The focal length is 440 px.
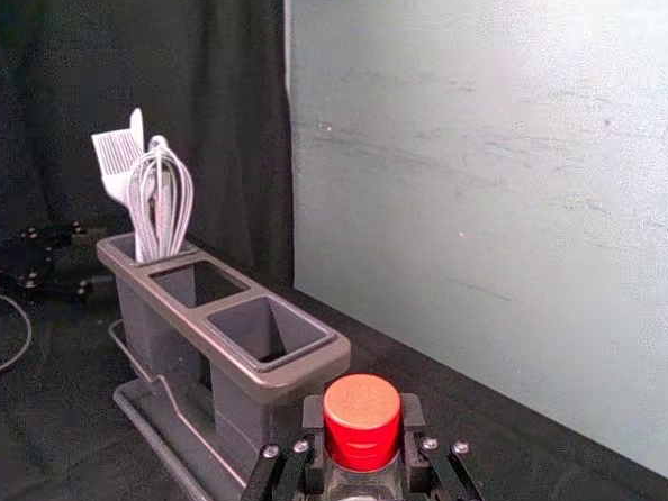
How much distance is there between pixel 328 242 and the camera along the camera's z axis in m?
1.065

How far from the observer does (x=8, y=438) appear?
377mm

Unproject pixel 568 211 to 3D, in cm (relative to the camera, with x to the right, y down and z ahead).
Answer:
(35.5, -5.9, 66.8)

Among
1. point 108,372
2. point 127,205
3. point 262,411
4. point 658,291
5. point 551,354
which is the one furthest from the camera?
point 551,354

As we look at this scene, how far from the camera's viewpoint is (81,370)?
1.512 ft

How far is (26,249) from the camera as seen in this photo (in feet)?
1.451

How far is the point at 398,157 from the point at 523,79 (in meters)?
0.264

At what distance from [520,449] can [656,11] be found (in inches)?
21.02

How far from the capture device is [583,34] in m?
0.589

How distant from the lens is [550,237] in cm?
70.0

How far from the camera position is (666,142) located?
1.835 ft

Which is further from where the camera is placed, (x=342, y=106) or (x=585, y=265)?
(x=342, y=106)

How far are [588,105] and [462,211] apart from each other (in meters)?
0.258

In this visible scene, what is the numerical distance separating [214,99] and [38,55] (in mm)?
323

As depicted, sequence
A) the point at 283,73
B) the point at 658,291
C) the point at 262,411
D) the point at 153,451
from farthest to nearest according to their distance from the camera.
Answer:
1. the point at 283,73
2. the point at 658,291
3. the point at 153,451
4. the point at 262,411

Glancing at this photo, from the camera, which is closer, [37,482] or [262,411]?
[262,411]

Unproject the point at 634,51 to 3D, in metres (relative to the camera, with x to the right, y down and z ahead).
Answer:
(0.380, -0.252, 0.555)

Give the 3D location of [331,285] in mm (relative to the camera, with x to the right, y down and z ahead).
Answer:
(-7, 88, 1105)

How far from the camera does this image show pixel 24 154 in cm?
78.7

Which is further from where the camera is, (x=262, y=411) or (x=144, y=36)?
(x=144, y=36)

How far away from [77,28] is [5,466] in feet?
2.391

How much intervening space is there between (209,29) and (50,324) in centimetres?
66.4

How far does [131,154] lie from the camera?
337mm
